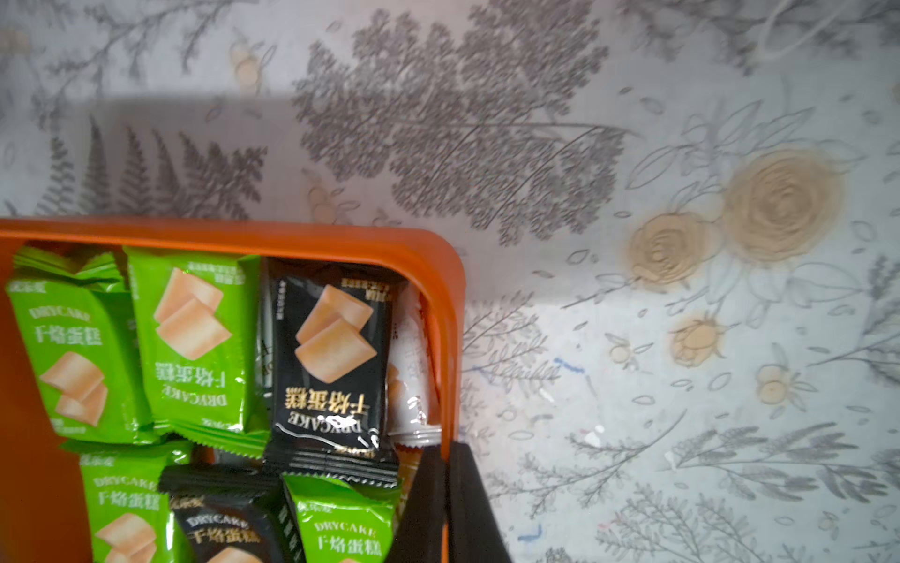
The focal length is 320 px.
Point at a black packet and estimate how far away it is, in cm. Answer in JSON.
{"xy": [232, 507], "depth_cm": 12.6}
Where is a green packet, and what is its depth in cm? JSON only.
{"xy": [73, 338], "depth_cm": 12.2}
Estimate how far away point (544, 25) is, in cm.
11.4
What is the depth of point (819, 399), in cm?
13.0
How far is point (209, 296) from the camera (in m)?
0.111
